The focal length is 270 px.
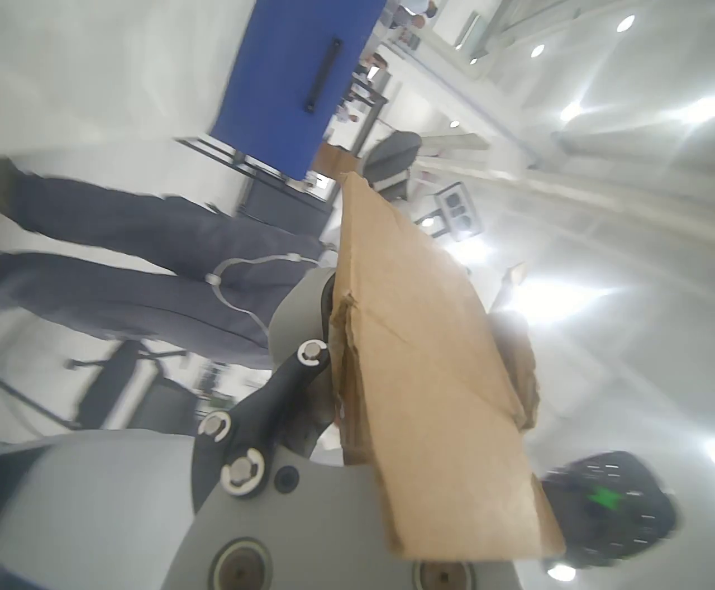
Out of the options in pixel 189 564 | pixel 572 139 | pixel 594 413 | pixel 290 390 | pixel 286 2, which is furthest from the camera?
pixel 572 139

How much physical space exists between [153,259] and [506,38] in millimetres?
6529

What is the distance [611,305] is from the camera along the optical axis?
3.38m

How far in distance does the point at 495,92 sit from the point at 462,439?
240.80 inches

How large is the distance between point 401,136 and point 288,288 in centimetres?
65.2

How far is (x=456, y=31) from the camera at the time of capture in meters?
4.57

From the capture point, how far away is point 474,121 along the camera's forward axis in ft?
15.10

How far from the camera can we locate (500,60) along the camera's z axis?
4.62m

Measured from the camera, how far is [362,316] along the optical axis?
77mm

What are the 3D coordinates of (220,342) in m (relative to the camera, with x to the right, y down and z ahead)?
(-0.359, 0.135, 0.754)

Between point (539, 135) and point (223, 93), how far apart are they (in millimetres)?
5717

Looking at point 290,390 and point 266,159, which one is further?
point 266,159

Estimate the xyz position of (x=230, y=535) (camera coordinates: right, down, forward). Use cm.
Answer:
(-2.4, 4.9, 5.1)

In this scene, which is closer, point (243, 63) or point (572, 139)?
point (243, 63)

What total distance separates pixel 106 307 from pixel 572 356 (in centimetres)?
477.7

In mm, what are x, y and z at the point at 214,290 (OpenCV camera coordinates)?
(-383, -12, 766)

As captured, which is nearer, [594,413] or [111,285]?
[111,285]

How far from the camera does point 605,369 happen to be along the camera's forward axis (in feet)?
10.52

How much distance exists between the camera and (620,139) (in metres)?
3.37

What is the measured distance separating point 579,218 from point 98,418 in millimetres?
5733

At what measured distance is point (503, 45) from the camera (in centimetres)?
438.9

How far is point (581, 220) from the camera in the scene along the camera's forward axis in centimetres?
396.5

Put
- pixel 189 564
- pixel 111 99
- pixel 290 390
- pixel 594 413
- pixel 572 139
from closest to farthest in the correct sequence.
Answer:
pixel 189 564 → pixel 290 390 → pixel 111 99 → pixel 594 413 → pixel 572 139
